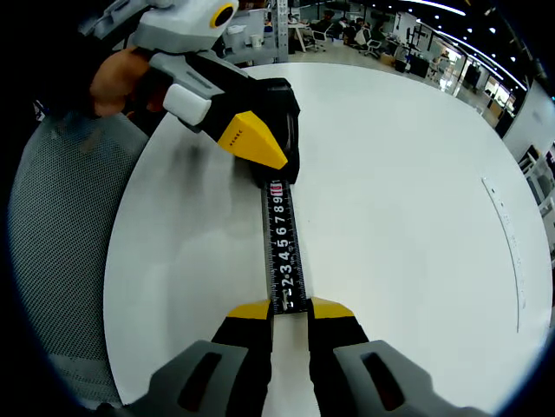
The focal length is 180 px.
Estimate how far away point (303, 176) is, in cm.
17.8
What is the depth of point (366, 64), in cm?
241.7
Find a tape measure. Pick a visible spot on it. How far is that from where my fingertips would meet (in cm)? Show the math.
Where the fingertips would meet: pixel (289, 297), depth ≈ 12.5 cm
Tape measure: pixel (288, 294), depth ≈ 11.3 cm
Forward = object depth - fingertip depth = 11.3 - 12.5 = -1.2 cm
Right of the fingertips ≈ -0.1 cm
Down from the fingertips ≈ -0.8 cm
Total distance = √(forward² + right² + down²) = √((-1.2)² + (-0.1)² + (-0.8)²) = 1.4 cm
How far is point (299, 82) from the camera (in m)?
0.297
